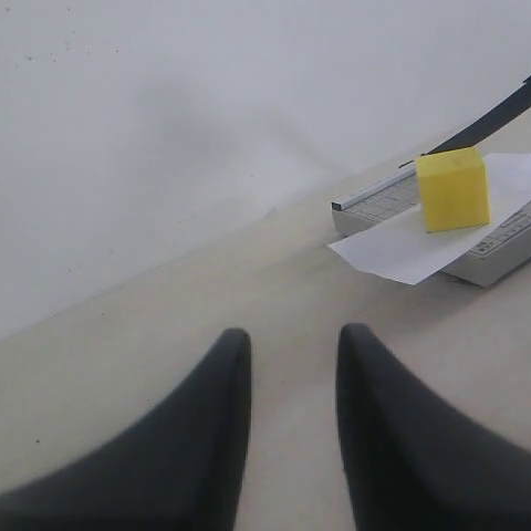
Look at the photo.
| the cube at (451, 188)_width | 6.2 centimetres |
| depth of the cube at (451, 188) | 51.9 centimetres |
